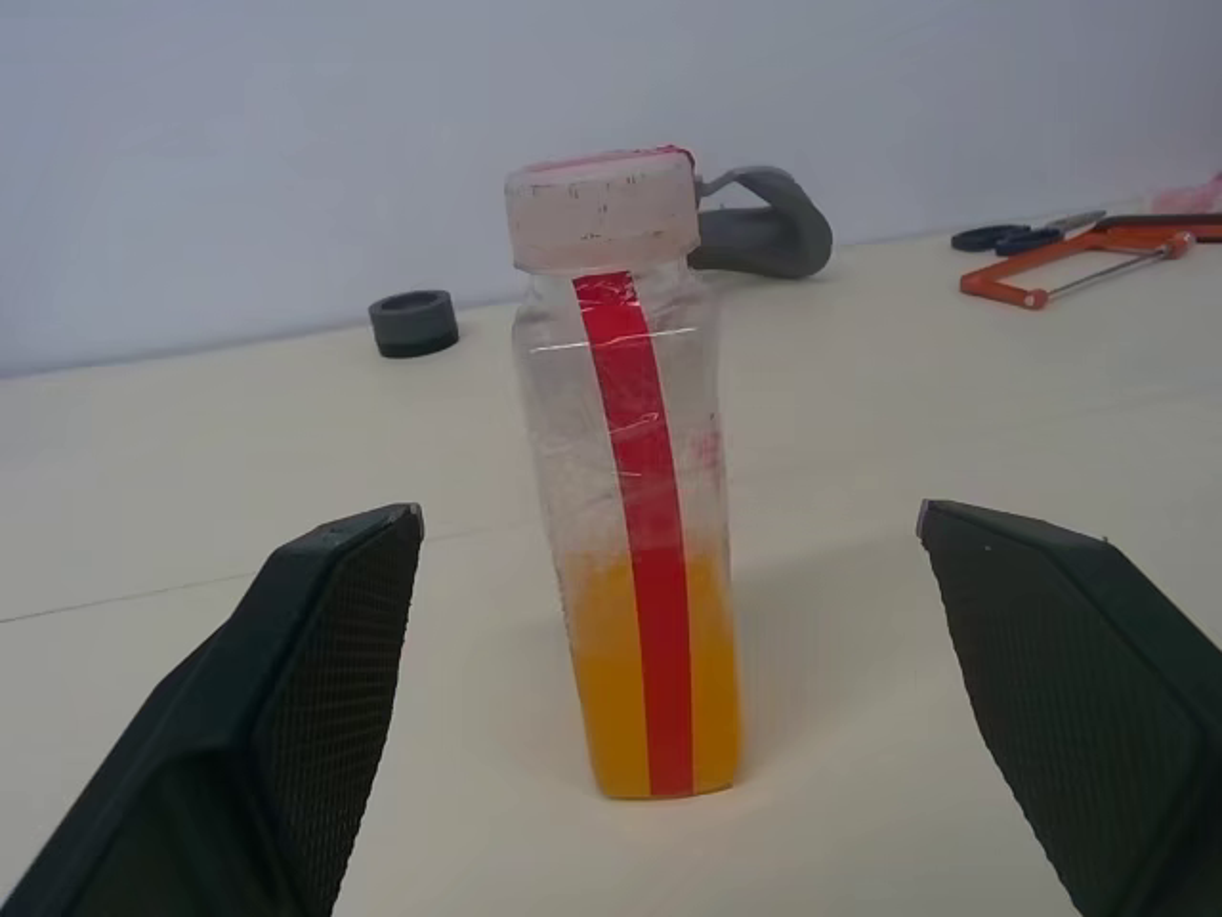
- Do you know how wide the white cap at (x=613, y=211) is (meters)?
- Approx. 0.020 meters.
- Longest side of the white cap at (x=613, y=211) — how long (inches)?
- Approx. 1.4 inches.
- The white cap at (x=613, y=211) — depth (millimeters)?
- Approx. 138 millimeters.
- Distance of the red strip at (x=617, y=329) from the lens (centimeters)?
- Approx. 14.4 centimeters.
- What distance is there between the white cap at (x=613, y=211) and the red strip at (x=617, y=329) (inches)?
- Approx. 0.9 inches.
